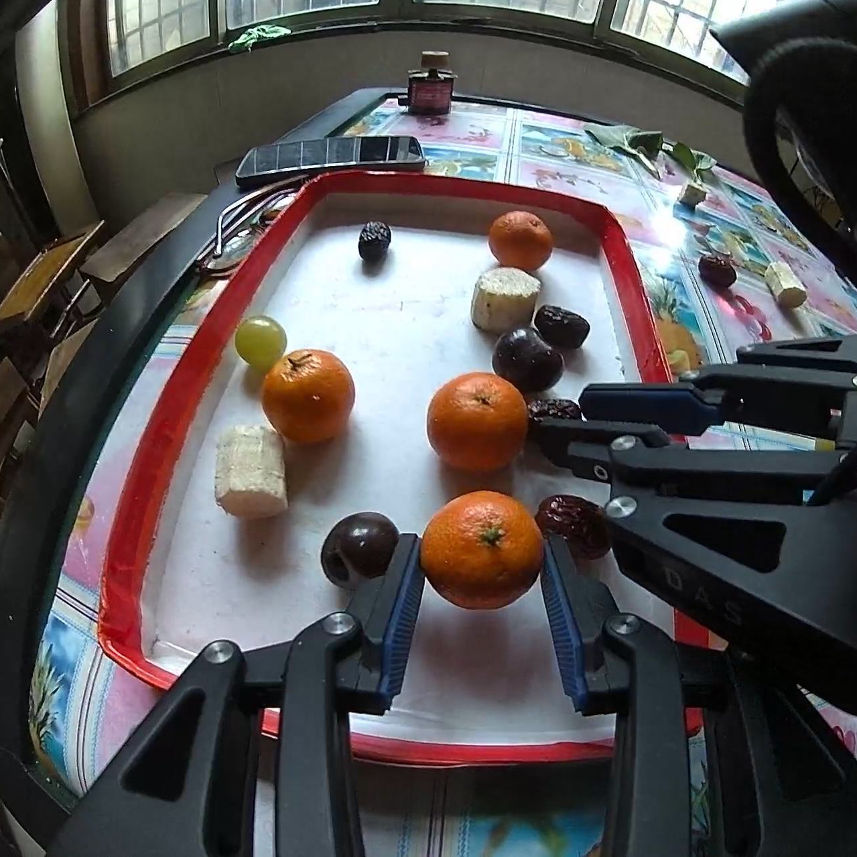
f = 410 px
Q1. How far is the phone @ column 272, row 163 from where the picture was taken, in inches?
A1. Estimated at 10.3 inches.

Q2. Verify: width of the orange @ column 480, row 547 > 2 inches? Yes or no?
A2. no

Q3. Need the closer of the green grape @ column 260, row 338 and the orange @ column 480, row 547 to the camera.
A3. The orange, by the look of it.

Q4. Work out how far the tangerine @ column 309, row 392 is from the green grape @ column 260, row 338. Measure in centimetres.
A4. Straight line: 5.3 centimetres.

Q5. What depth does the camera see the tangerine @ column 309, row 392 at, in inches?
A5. Around 5.2 inches.

